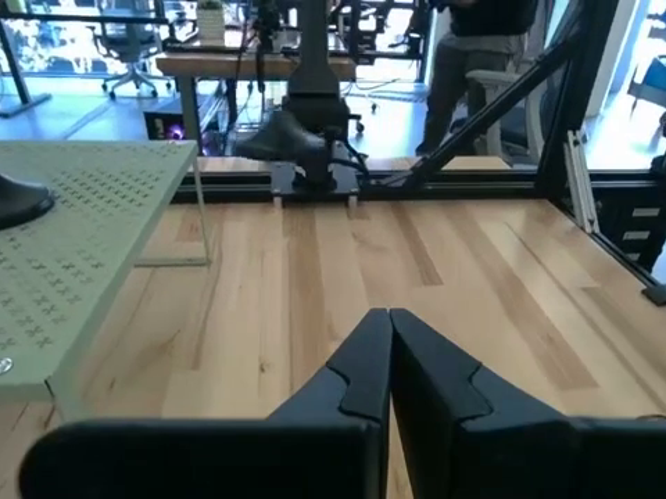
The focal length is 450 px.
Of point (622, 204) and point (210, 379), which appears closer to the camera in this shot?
point (210, 379)

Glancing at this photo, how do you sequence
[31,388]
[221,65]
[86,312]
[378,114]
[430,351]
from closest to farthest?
[430,351], [31,388], [86,312], [221,65], [378,114]

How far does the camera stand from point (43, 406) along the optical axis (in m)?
0.354

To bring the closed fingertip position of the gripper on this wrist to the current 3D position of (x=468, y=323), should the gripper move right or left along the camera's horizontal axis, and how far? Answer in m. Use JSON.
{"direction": "right", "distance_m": 0.122}

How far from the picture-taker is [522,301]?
1.571 ft

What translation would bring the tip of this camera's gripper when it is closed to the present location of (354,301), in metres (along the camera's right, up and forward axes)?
(0.009, -0.035, 0.368)

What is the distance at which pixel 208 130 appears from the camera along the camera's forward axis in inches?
96.85

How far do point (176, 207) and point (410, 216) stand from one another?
34.1 centimetres

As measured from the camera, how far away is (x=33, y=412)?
1.149 ft

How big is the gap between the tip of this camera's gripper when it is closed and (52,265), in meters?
0.242

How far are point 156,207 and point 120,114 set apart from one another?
4.019 meters

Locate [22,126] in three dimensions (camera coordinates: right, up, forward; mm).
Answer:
(-2336, 927, 3458)

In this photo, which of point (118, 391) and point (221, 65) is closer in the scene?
point (118, 391)

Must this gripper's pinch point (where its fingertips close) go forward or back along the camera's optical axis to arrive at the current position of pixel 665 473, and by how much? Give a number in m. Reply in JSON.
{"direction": "back", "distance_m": 0.074}

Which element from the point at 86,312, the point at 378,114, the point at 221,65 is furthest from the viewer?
the point at 378,114

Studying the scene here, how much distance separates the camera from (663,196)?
713 mm

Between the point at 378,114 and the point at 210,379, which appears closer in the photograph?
the point at 210,379

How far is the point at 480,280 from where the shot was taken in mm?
513

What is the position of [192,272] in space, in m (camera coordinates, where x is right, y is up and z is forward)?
(-0.161, -0.026, 0.522)

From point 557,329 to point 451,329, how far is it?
0.107 m

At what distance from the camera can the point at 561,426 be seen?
0.035 m

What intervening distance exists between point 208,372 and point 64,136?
3552mm

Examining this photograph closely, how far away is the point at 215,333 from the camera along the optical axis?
1.417ft

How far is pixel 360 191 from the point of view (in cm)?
68.6

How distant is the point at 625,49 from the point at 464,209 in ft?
15.147

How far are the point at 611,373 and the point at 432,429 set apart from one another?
0.404m

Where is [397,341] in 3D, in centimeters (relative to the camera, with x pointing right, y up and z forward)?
(1.3, -1.8, 8.7)
